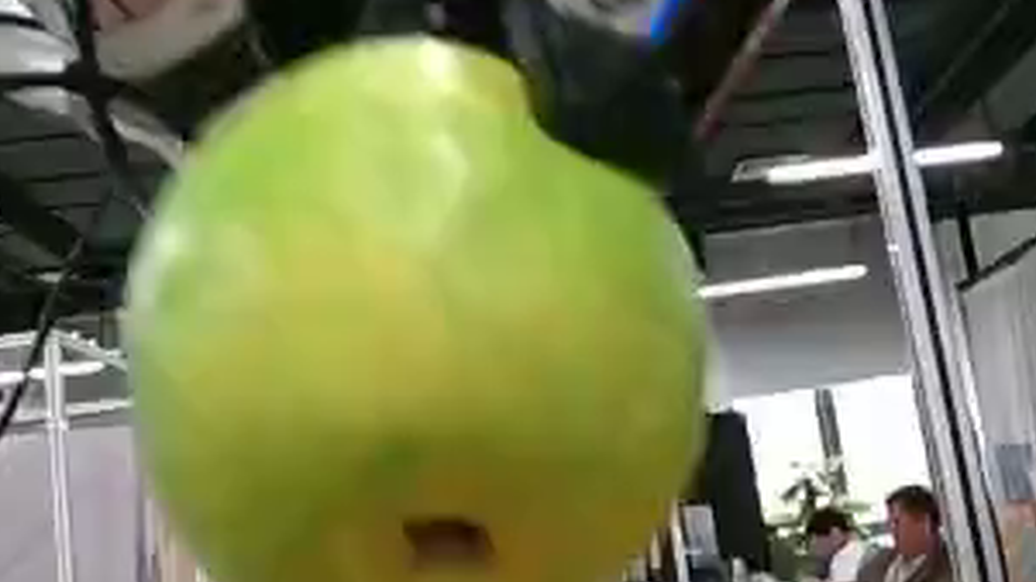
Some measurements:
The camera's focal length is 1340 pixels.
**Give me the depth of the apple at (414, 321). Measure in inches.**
8.0 in

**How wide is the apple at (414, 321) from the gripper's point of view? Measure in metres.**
0.105 m

